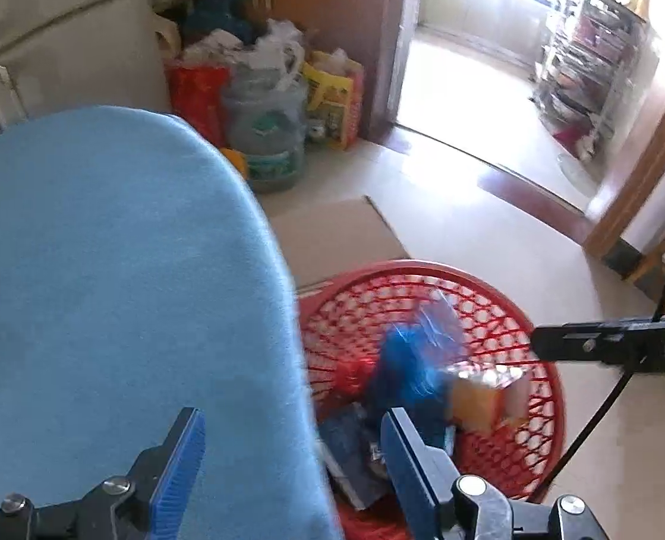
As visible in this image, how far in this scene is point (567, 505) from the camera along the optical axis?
0.190ft

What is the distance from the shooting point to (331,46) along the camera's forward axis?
1.190 meters

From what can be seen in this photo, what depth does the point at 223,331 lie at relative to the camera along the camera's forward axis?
0.213 meters

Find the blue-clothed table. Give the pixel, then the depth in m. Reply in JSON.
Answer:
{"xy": [84, 271], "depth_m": 0.232}

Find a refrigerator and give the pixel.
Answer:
[54,15]

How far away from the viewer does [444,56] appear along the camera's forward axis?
2.438m

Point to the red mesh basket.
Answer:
(410, 271)

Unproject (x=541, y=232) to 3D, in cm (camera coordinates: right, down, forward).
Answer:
(79.9, -16.6, 122.9)

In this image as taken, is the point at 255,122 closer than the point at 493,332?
No

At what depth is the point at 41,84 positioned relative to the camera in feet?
1.847

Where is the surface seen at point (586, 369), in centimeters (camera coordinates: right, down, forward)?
(78.2, 26.1, 87.7)

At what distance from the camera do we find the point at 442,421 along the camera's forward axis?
0.299m

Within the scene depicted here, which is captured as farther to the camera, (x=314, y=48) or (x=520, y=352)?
(x=314, y=48)

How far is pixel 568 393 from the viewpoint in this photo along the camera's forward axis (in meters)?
0.821

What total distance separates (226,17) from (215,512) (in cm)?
153.5

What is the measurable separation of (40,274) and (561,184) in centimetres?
189.5

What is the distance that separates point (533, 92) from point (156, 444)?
2.923m

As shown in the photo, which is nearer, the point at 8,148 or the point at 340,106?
the point at 8,148

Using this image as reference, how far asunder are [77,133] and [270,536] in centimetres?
48.3

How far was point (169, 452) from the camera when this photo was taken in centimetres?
7.7

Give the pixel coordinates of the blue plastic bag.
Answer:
(410, 366)
